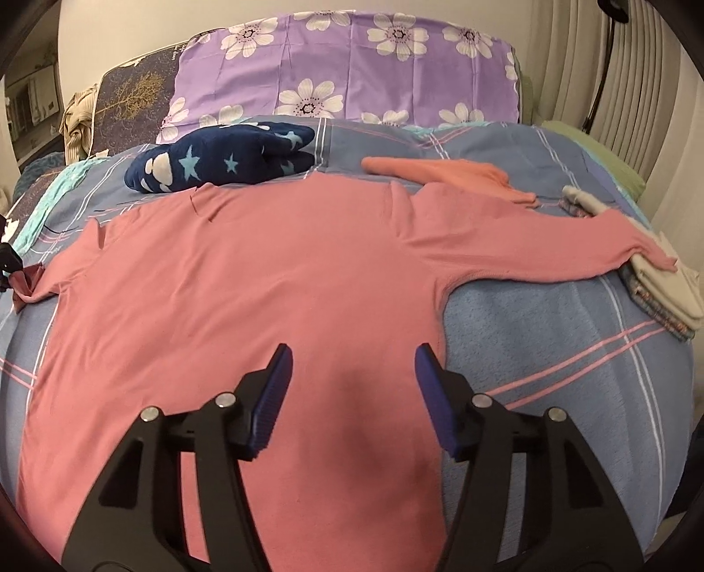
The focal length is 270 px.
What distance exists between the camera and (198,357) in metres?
0.157

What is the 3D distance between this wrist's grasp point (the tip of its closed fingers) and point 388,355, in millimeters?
42

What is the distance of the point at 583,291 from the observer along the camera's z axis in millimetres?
198

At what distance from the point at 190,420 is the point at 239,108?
1.030 metres

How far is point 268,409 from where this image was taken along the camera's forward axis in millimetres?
81

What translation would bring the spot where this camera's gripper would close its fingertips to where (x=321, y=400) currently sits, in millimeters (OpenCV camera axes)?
(-19, 32, 15)

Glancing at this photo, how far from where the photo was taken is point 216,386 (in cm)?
14.4

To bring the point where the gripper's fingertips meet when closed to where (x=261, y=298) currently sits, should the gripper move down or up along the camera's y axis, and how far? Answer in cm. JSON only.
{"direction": "up", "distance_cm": 2.2}

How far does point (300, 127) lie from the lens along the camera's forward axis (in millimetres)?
439

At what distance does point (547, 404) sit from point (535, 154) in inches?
25.05

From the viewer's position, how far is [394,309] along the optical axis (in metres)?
0.188

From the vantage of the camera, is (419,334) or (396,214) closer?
(419,334)

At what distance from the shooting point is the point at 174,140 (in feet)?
2.455

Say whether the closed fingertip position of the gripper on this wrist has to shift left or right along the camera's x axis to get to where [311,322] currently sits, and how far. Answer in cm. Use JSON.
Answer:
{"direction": "left", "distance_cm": 2.9}

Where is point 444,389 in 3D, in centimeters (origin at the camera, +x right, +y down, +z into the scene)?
(3.2, 3.8, 8.5)

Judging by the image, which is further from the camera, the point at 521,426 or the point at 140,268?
the point at 140,268

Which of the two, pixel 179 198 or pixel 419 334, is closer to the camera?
pixel 419 334

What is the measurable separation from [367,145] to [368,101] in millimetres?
398

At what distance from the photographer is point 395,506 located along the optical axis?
4.05 inches

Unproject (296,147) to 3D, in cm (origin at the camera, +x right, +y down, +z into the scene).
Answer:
(-9.5, -22.4, 41.5)

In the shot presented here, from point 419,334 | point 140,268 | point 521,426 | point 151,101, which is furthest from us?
point 151,101

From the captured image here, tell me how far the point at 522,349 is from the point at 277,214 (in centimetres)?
25.8

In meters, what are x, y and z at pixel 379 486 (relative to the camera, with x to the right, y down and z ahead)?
(0.014, 0.107, 0.111)

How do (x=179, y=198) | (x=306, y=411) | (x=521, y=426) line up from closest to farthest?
(x=521, y=426) < (x=306, y=411) < (x=179, y=198)

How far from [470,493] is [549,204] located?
0.539 meters

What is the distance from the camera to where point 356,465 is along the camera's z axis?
12.0cm

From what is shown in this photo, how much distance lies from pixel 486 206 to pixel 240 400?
30.0cm
